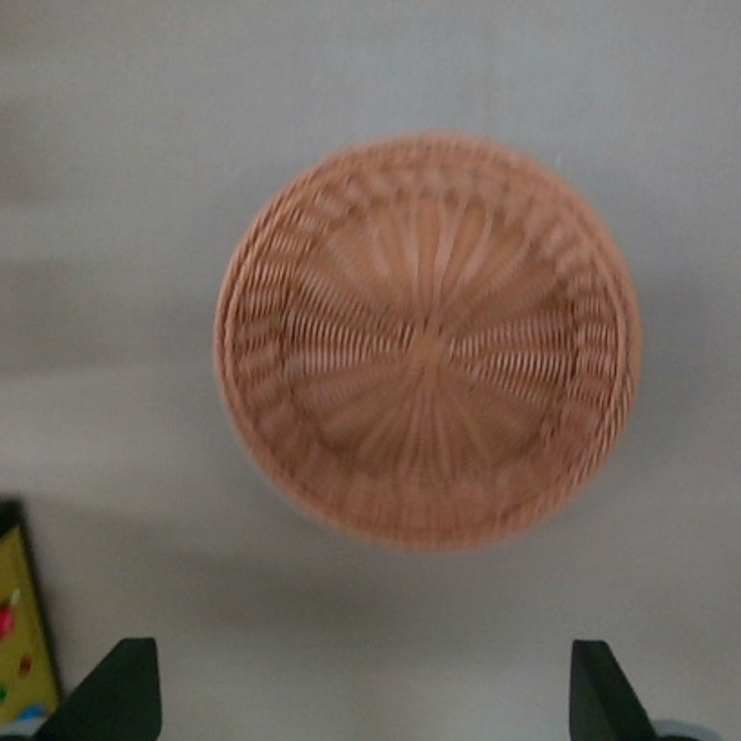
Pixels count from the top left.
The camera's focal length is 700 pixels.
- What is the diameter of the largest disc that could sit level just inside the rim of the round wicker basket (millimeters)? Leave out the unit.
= 275
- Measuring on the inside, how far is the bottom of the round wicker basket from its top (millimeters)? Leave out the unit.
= 48
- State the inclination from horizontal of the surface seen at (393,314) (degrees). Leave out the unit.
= 5
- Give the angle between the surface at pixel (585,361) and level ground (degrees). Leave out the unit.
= 57
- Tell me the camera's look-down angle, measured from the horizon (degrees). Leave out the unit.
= 73
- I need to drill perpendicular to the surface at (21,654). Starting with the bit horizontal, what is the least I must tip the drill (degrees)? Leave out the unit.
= 4
